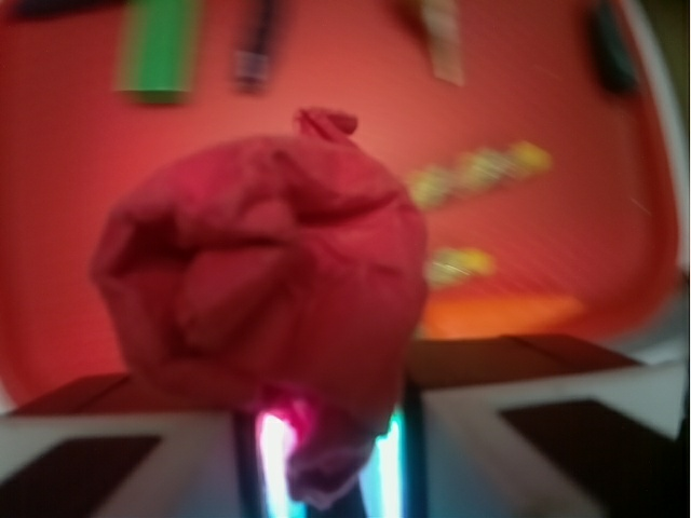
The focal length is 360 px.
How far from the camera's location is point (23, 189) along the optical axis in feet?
0.556

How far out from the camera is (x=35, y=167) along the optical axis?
6.67 inches

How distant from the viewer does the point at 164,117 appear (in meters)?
0.173

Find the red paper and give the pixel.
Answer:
[263, 292]

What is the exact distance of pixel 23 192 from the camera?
0.556ft

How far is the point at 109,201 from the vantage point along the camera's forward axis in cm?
17.2

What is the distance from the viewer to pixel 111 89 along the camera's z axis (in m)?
0.171
